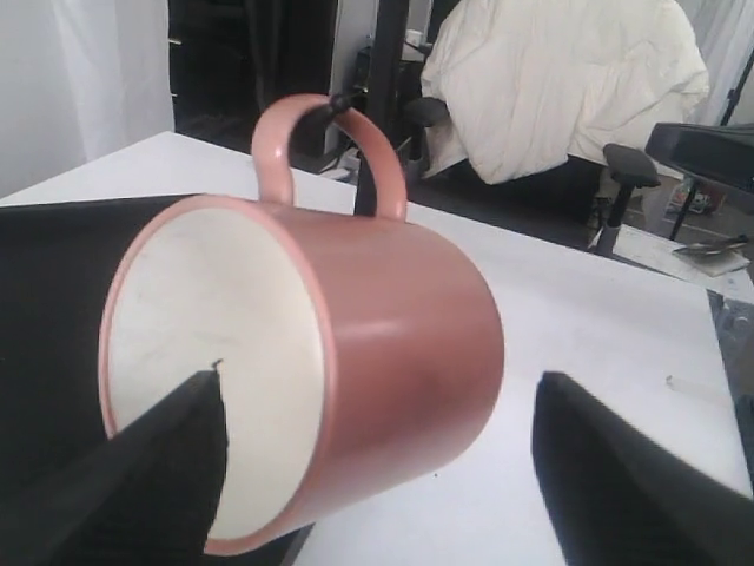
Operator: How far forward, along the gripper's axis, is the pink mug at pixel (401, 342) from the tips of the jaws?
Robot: 0.018 m along the approach axis.
